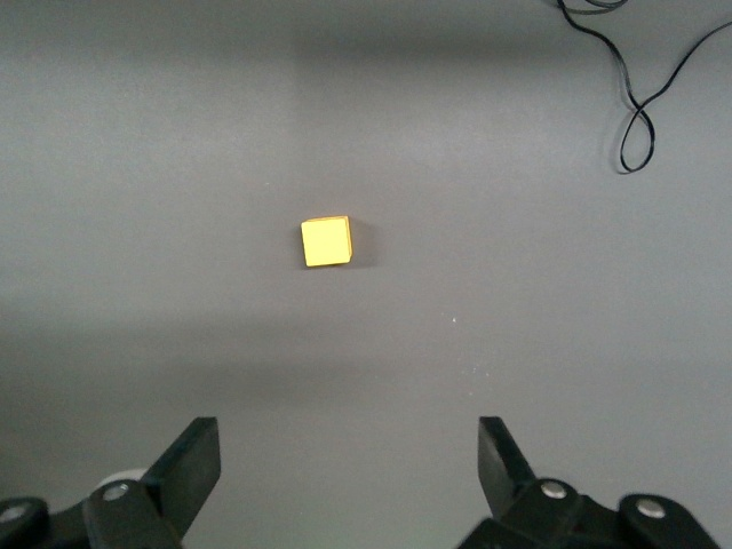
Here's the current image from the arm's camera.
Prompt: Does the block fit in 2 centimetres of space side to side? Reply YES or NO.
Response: NO

